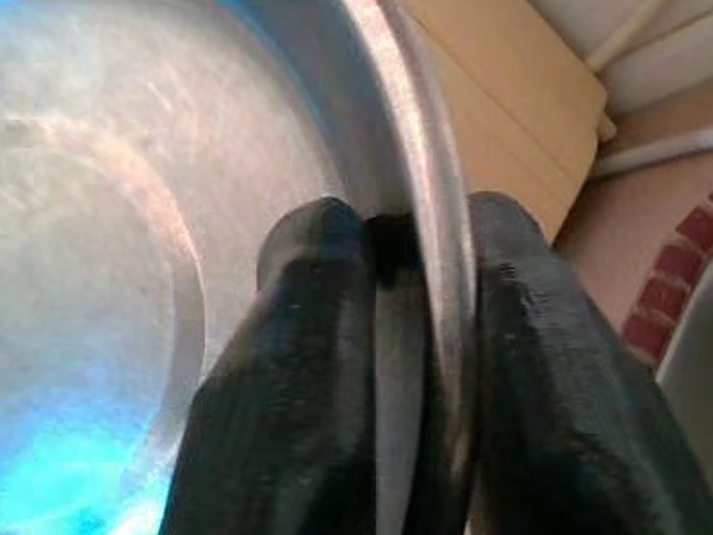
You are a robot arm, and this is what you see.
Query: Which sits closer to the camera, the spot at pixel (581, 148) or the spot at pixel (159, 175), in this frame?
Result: spot at pixel (159, 175)
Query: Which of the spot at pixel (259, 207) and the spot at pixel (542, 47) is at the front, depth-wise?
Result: spot at pixel (259, 207)
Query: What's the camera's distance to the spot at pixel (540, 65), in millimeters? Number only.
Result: 376
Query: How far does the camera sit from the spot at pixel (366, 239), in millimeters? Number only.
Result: 79
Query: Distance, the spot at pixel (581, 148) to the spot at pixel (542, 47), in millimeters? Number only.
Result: 62
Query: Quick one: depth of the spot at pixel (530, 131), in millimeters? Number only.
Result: 359
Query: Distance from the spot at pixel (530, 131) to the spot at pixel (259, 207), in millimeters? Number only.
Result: 268
